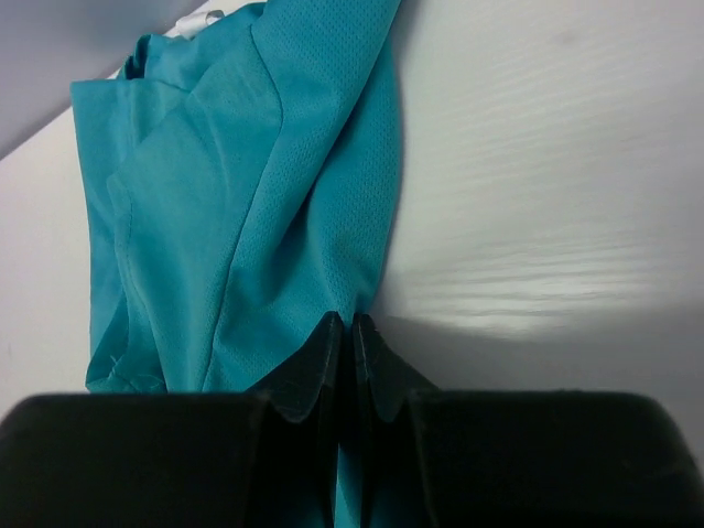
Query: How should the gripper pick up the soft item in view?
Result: Pinch a raised fold gently.
Query: So how far away from us is point column 275, row 22 in this picture, in millimetres? Roughly is fine. Digits only.
Result: 156
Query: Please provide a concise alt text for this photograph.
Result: A black two-fingered gripper is positioned over a crumpled teal garment on a pale, glossy surface.
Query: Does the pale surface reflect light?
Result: Yes, it has a visible sheen.
Query: Which lies at a shorter distance from the camera: the teal t-shirt at column 253, row 197 or point column 56, row 325?
Result: teal t-shirt at column 253, row 197
Query: distance camera point column 353, row 454
(Unit: millimetres) Roughly is fine. Digits only.
Result: 114
